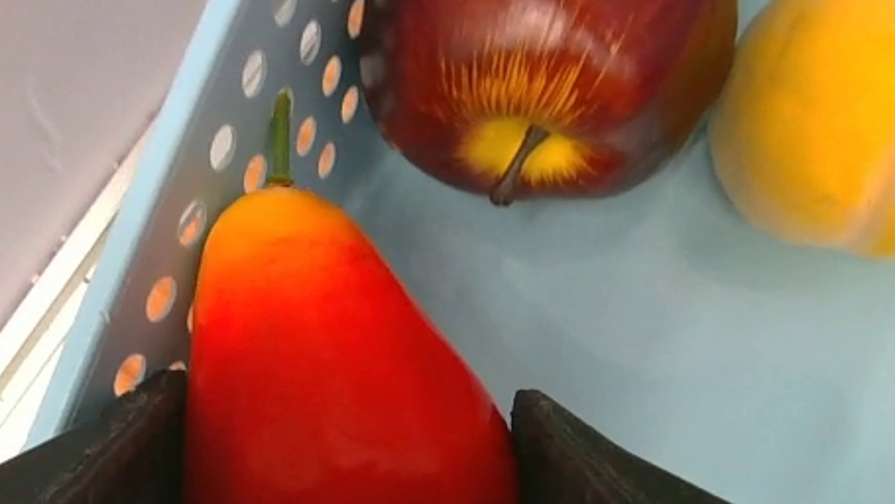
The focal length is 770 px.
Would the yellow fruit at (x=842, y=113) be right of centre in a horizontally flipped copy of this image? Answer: no
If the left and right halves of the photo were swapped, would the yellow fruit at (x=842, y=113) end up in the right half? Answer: no
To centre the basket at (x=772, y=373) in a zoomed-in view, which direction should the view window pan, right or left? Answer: right
